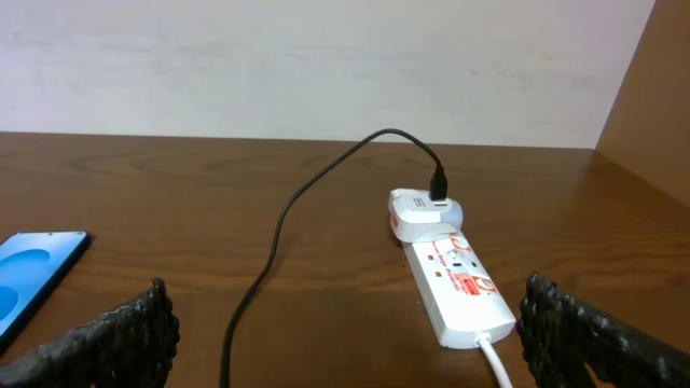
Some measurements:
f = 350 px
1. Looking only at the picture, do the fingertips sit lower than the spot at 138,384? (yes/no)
no
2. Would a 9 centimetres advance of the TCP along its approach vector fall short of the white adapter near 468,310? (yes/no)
yes
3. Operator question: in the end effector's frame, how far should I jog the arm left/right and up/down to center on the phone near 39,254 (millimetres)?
left 292 millimetres, then down 122 millimetres
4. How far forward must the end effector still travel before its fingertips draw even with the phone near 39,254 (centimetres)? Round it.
approx. 20 centimetres
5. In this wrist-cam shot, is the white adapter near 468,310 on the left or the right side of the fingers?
right
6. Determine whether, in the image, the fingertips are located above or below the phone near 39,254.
below
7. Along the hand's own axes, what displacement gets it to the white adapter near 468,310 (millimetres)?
right 101 millimetres, then down 133 millimetres, then forward 145 millimetres
